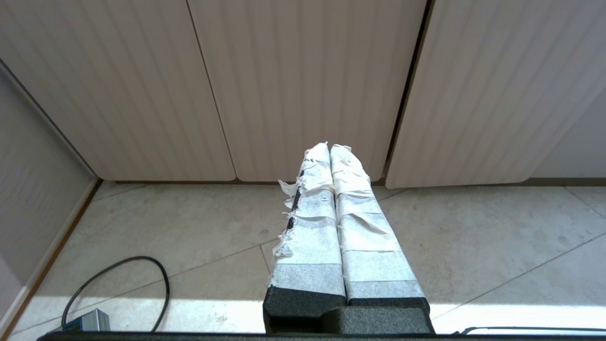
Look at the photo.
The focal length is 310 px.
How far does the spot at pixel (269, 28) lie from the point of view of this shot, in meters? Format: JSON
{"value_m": 0.581}
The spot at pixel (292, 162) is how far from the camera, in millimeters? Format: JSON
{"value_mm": 867}
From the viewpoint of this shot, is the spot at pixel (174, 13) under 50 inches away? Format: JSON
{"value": true}
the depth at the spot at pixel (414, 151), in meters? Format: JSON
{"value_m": 0.826}
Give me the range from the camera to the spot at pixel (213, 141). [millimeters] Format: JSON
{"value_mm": 811}
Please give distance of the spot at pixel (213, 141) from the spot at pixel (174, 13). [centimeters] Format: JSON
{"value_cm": 32.6}
